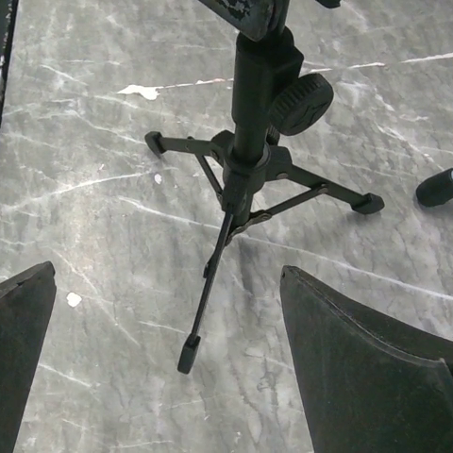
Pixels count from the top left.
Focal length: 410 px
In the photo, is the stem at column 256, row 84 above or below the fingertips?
Above.
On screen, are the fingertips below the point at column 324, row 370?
Nope.
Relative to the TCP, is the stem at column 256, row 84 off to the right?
Yep.
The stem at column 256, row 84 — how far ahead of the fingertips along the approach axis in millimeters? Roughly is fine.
About 52mm.
